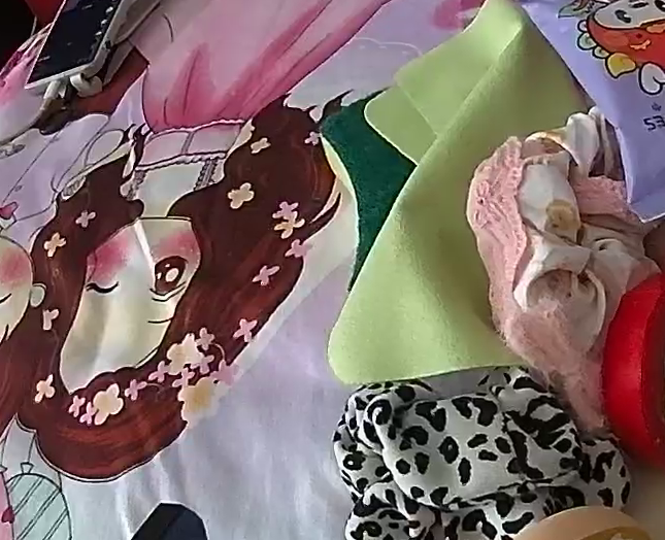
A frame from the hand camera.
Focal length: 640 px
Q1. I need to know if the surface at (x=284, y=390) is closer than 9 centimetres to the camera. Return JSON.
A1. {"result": false}

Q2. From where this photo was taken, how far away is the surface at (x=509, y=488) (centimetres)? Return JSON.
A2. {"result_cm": 13.7}

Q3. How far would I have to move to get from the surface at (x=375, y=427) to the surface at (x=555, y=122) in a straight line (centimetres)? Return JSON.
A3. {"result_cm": 11.5}

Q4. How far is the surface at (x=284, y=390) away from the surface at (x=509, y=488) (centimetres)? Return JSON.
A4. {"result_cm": 10.1}

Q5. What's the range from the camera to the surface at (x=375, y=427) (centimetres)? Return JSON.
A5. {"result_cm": 14.7}

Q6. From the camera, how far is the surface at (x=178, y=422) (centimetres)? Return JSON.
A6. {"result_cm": 22.8}

